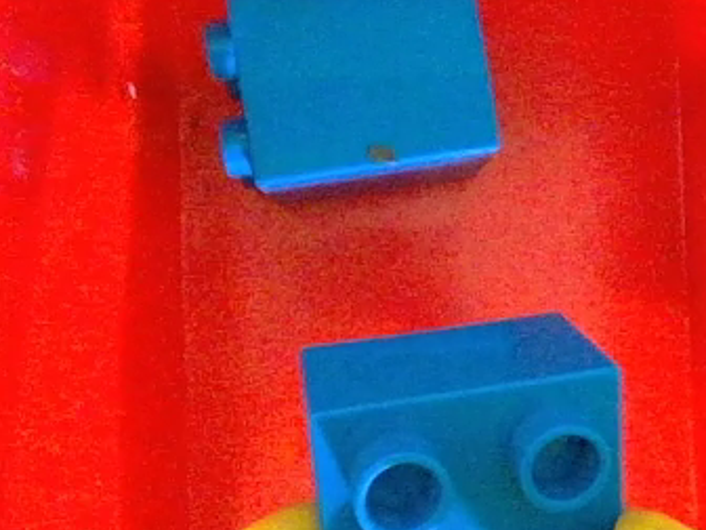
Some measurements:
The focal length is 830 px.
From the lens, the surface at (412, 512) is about 8.3 cm away.
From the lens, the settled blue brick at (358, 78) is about 12.8 cm away.
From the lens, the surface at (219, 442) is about 15.9 cm away.
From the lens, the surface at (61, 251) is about 10.9 cm away.
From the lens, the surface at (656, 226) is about 15.5 cm away.
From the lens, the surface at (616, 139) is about 15.6 cm away.
